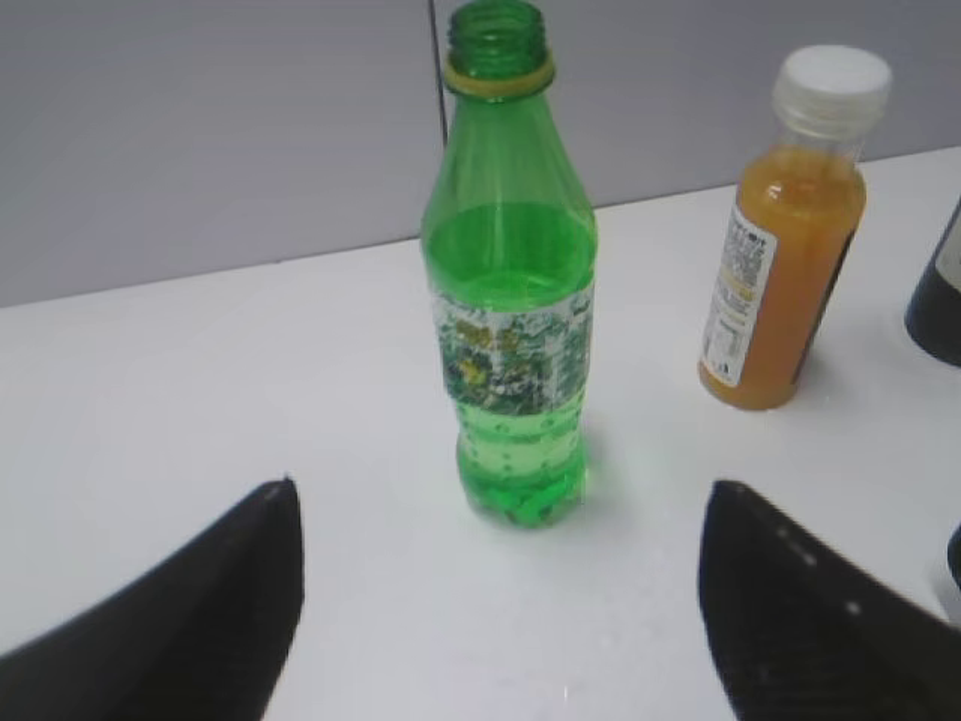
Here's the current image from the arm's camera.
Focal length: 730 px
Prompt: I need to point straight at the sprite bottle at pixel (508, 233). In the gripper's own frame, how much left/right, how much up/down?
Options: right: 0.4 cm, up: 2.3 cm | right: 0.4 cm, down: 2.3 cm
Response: right: 0.4 cm, up: 2.3 cm

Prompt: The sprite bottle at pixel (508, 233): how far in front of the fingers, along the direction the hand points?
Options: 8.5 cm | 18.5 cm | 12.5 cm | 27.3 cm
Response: 12.5 cm

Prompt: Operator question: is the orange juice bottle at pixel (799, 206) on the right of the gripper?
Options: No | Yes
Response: Yes

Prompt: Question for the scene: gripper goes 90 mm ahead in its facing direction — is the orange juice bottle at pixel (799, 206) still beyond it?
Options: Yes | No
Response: Yes

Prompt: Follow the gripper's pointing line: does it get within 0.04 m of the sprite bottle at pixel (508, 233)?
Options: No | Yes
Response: Yes

